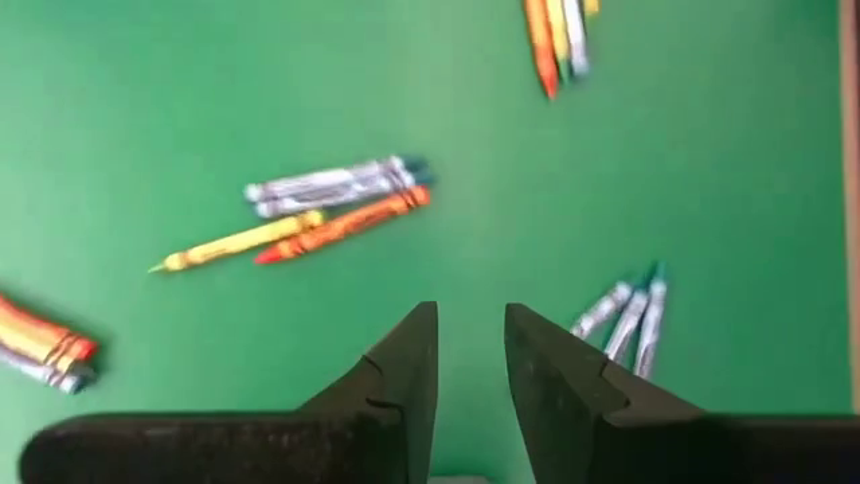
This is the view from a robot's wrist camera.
What's the left-right separation from the fingertips to the orange crayon at (395, 206) in cm?
Answer:
Left by 2.9 centimeters
Please report the distance between the lens and the orange crayon at (395, 206). (in cm)
Answer:
Approximately 21.5 centimeters
